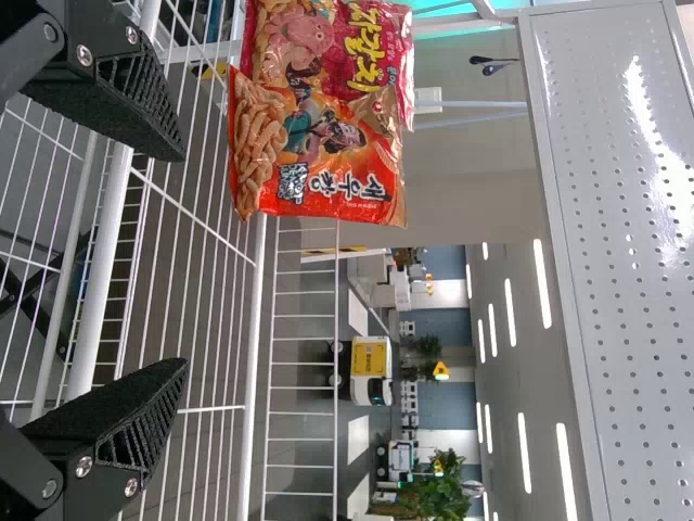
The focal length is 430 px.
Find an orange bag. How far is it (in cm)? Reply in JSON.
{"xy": [325, 163], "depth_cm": 47.3}
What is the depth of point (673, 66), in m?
0.516
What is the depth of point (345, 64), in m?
0.511
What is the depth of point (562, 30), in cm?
55.2
